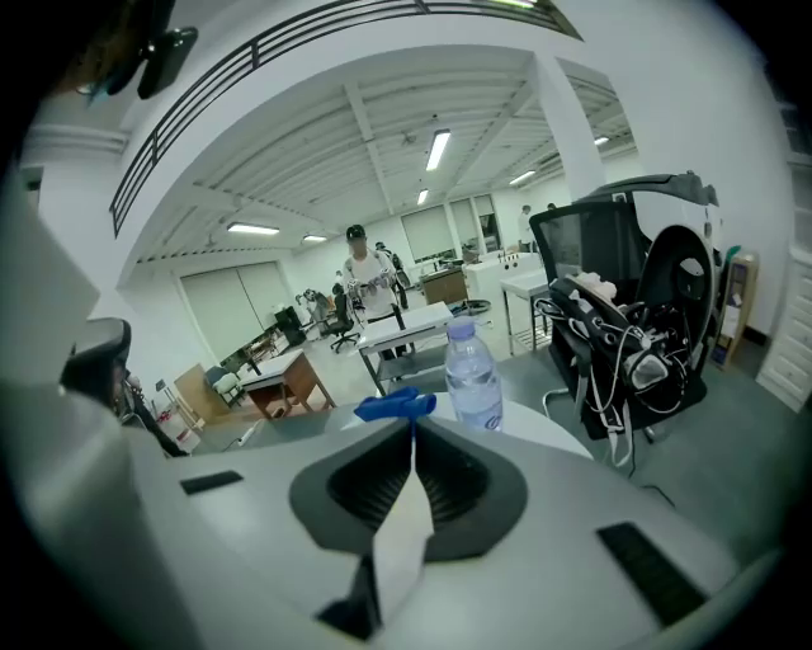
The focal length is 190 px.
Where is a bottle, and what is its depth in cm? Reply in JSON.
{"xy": [472, 377], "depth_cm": 20.8}
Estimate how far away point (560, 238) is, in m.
0.602
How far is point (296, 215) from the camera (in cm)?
321.4
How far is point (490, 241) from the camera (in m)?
4.919
